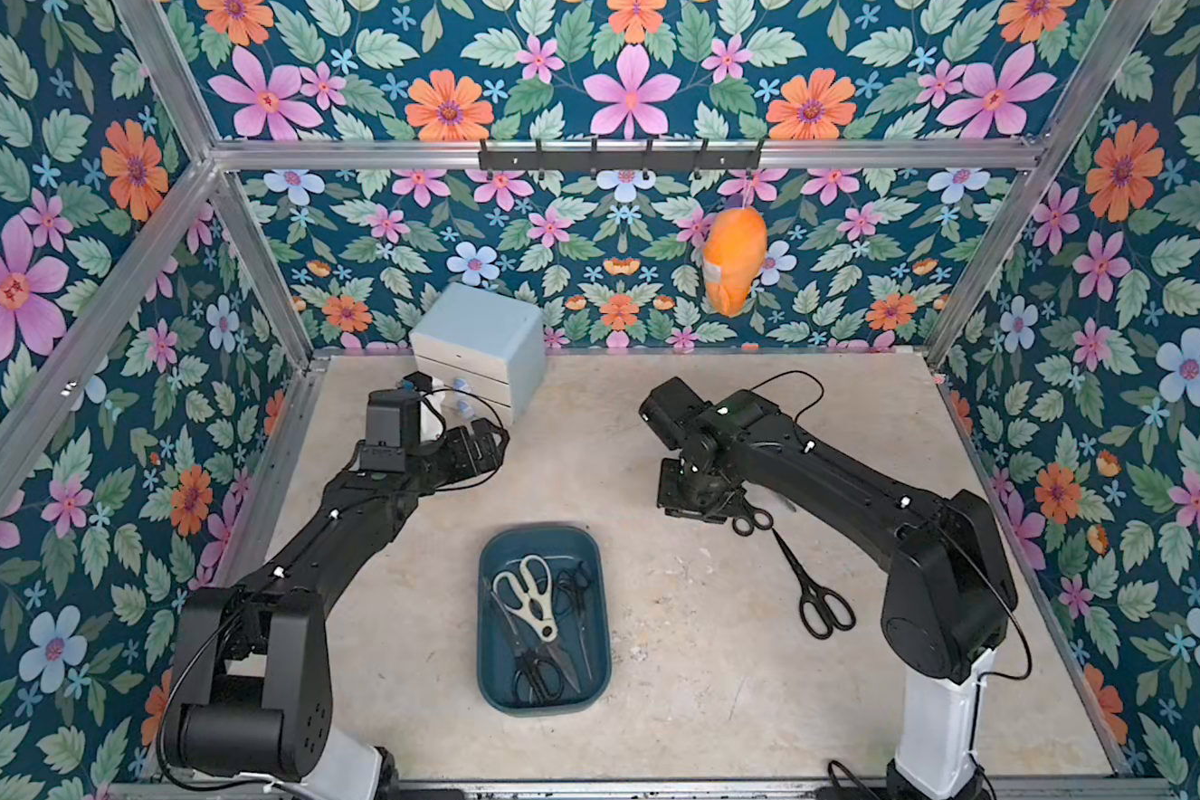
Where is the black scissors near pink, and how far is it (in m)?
(577, 579), 0.934 m
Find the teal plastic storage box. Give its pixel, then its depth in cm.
(497, 547), 91.0 cm
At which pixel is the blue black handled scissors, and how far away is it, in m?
(528, 680), 0.846 m
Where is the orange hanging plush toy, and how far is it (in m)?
(735, 261), 0.988 m
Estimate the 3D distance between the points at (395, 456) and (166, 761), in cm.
33.2
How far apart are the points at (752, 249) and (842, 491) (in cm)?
52.8
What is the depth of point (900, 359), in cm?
123.3
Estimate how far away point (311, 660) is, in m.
0.463
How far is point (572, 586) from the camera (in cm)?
91.7
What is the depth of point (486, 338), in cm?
103.5
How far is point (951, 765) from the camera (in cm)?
60.9
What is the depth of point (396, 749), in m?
0.814
